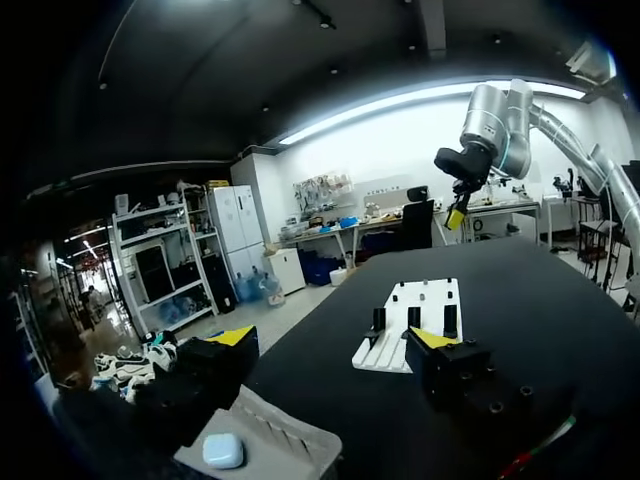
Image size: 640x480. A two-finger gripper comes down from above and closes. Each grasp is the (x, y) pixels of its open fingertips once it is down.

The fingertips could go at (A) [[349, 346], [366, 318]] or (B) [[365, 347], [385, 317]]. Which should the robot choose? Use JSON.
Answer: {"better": "B", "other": "misses"}

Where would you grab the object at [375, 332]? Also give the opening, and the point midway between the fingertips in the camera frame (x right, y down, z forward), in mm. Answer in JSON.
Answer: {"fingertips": [[370, 321], [393, 330]], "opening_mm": 56, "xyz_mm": [79, 127, 340]}

